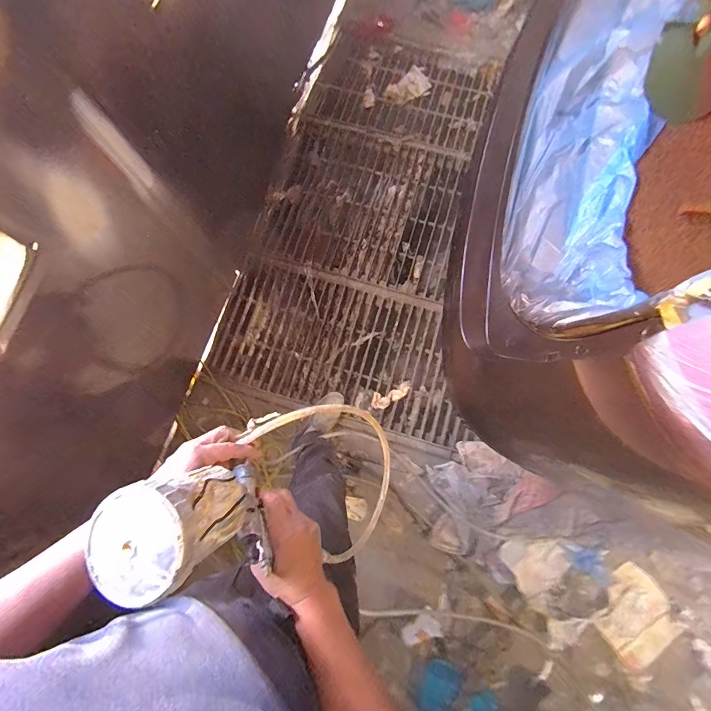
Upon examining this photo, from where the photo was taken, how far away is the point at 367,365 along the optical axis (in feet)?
4.567

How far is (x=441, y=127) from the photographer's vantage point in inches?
63.16

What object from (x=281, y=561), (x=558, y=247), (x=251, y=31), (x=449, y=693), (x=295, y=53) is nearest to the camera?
(x=281, y=561)

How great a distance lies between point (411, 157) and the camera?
156.0cm

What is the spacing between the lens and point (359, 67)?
5.351ft

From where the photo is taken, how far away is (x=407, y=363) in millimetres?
1384

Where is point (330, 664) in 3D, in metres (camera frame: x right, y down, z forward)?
(-0.029, 0.357, 0.395)

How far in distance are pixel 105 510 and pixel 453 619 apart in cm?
128.4

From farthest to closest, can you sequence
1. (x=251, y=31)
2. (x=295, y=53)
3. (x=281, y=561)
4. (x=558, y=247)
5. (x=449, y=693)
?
1. (x=295, y=53)
2. (x=251, y=31)
3. (x=449, y=693)
4. (x=558, y=247)
5. (x=281, y=561)

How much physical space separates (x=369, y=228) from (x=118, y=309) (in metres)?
1.030

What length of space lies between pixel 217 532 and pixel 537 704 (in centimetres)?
141.5

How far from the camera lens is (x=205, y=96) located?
3.885 feet

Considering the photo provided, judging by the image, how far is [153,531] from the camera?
0.292 meters

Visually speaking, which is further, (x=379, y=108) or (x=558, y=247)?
(x=379, y=108)

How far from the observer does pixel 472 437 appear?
1.277 metres

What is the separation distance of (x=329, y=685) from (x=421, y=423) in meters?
1.006

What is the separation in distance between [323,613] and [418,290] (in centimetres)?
120.8

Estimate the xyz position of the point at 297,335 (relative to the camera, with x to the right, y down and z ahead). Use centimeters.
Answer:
(-24.5, -8.2, 143.8)

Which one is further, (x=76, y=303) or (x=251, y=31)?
(x=251, y=31)

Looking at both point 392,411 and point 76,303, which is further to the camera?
point 392,411

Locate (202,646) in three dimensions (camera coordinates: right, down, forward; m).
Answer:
(-0.140, 0.266, 0.312)

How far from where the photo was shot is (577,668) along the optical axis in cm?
119.2

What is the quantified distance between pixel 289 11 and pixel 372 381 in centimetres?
154.3
